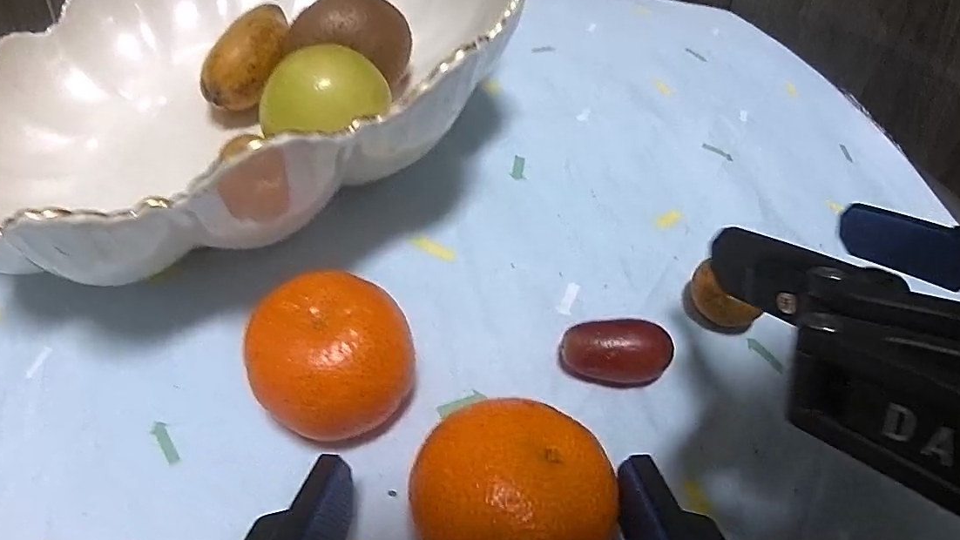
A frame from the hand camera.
Assuming they are the same real size, which would fill less of this camera's frame, the green fruit seen at (322, 86) or the large orange seen at (511, 488)?
Answer:
the green fruit
If you faced the camera, which of your ears, left or right, would be farther from the tiny tan fruit seen at (245, 55)?
Answer:
left
If the red date seen at (627, 350) is to end up where the tiny tan fruit seen at (245, 55) is now, must it go left or right in the camera view?
Answer:
left
Suppose you tipped the photo onto its side so its top edge faced right. Which of the red date seen at (627, 350) or the tiny tan fruit seen at (245, 55) would sit nearer the left edge?
Answer:
the red date
